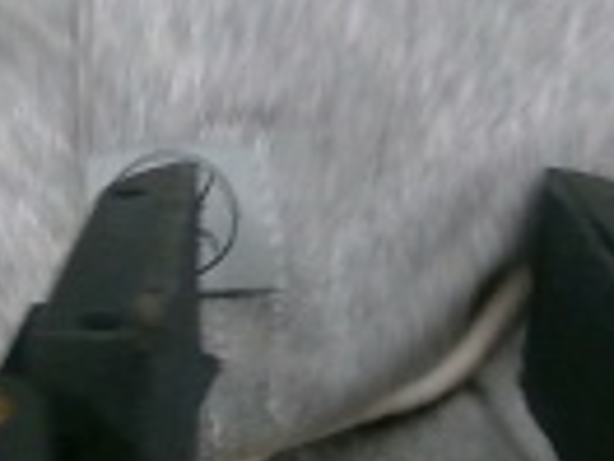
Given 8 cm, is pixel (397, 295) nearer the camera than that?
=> No
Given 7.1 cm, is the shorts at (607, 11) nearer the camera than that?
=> No
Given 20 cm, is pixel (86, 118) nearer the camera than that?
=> Yes
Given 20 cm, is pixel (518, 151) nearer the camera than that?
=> Yes
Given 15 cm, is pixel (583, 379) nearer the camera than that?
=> Yes
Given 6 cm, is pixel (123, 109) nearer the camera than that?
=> No
